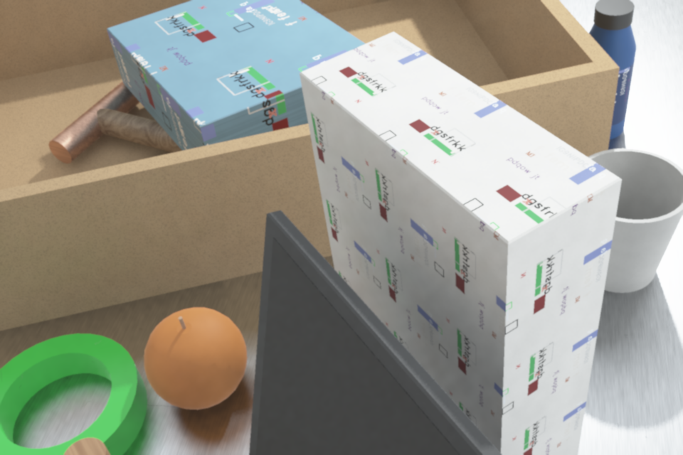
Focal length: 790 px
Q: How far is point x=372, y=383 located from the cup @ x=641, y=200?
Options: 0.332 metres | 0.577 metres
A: 0.332 metres
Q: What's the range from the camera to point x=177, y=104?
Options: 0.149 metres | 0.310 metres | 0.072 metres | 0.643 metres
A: 0.643 metres
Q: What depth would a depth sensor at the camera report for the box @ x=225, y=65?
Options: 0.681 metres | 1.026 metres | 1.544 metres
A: 0.681 metres
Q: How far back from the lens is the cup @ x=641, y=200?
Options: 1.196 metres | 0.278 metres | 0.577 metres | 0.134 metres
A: 0.577 metres
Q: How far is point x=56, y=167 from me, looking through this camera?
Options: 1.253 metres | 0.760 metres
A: 0.760 metres
